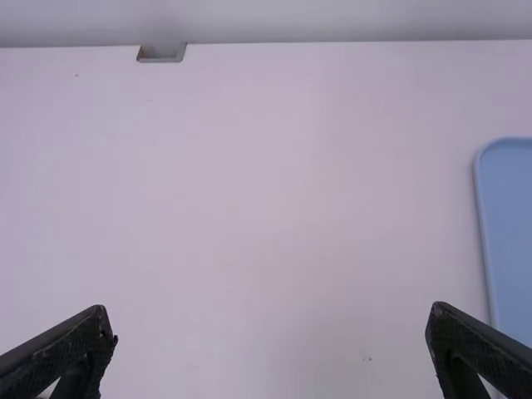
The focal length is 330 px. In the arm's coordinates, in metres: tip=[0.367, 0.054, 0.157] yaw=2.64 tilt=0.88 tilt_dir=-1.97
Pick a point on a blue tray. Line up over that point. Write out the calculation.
Blue tray: at (503, 165)
Spot straight below the gripper: (298, 340)
Error right in the picture ≈ 0.199 m
Error up in the picture ≈ 0.149 m
Picture right, in the arm's axes = (cos(yaw), sin(yaw)) = (cos(2.64), sin(2.64)) = (-0.877, 0.481)
Picture up, in the arm's axes = (-sin(yaw), cos(yaw)) = (-0.481, -0.877)
Move = error right × picture right + error up × picture up = 0.199 × (-0.877, 0.481) + 0.149 × (-0.481, -0.877) = (-0.246, -0.035) m
Target = tip + move = (0.367, 0.054) + (-0.246, -0.035) = (0.121, 0.019) m
Length of the move = √((-0.246)² + (-0.035)²) = 0.248 m
Already lined up (within 0.02 m)? 0.248 ≥ 0.02, so no
